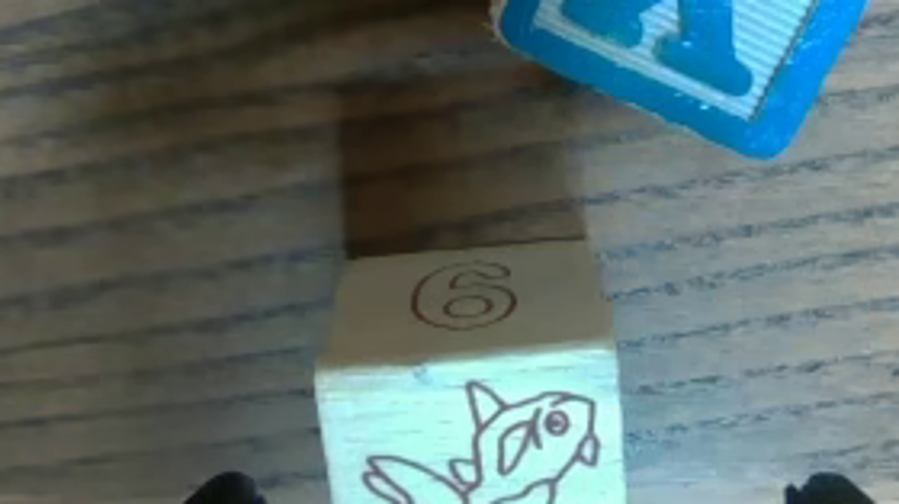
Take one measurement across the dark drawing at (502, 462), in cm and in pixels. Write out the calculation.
Actual size ≈ 2.4 cm
Edge pixels: (371, 489), (598, 444)
Size in pixels = √((598 − 371)² + (489 − 444)²) = 231 px
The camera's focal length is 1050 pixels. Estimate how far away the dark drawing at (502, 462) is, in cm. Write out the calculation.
Distance = focal length × actual size / size in pixels = 1050 × 2.4 / 231 = 10.9 cm
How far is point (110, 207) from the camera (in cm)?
12.9
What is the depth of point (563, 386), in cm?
10.4
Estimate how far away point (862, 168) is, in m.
0.130
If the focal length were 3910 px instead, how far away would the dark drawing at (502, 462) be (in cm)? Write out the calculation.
Distance = focal length × actual size / size in pixels = 3910 × 2.4 / 231 = 40.6 cm
